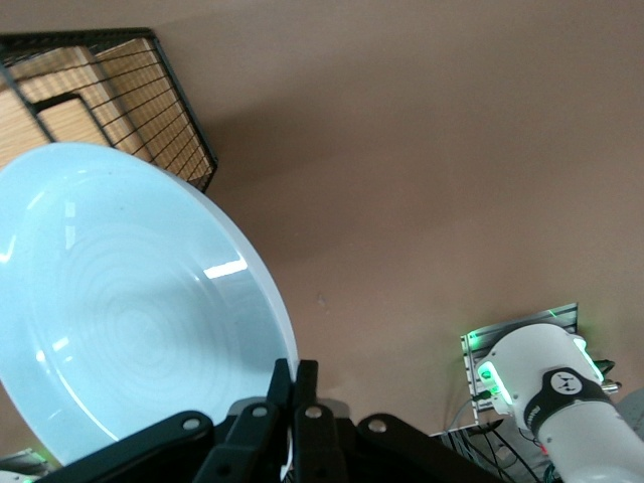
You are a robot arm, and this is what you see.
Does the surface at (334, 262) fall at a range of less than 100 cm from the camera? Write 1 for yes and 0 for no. 1
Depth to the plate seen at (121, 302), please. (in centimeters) 18.7 cm.
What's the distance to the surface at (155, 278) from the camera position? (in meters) 0.177 m.
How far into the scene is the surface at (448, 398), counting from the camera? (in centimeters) 73.7 cm.
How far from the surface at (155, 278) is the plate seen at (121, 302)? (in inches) 1.1 in.
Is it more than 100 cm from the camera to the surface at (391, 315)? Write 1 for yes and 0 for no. 0
